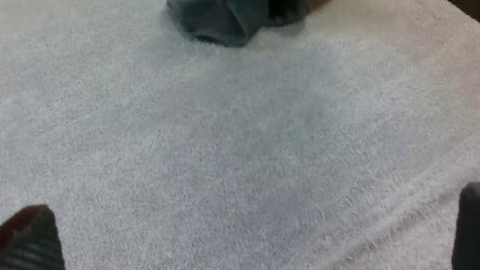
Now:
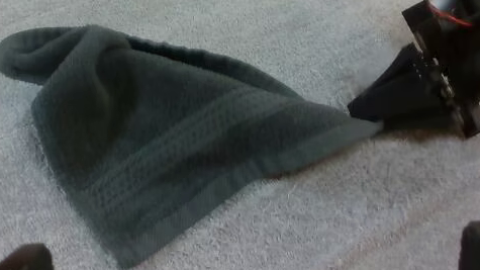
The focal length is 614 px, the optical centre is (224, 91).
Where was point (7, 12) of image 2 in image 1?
[36, 123]
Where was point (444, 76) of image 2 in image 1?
moved
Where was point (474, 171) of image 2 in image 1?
out of view
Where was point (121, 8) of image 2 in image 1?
[144, 110]
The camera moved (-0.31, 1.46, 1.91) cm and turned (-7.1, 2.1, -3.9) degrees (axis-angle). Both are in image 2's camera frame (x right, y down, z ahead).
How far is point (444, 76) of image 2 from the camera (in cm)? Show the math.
Same point in image 1: it moved, so can't triangulate
Depth ≈ 43.4 cm
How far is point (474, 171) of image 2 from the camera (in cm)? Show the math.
Same point in image 1: out of view, so can't triangulate
Depth ≈ 51.1 cm
